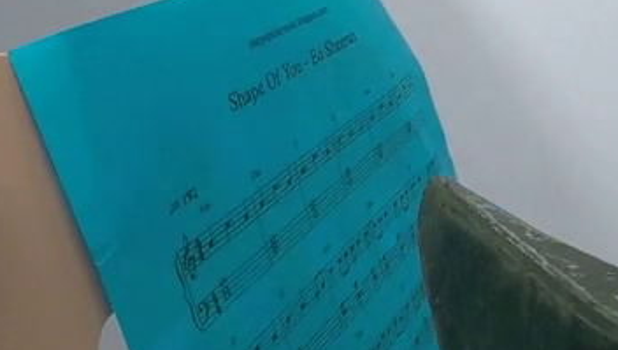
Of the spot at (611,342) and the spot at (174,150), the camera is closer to the spot at (611,342).
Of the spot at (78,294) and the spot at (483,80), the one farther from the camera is the spot at (483,80).
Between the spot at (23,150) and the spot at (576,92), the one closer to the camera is the spot at (23,150).
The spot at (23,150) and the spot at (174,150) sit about 40 mm from each other.
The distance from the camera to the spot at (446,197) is 136 mm.
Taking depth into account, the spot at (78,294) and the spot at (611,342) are 116 mm apart.
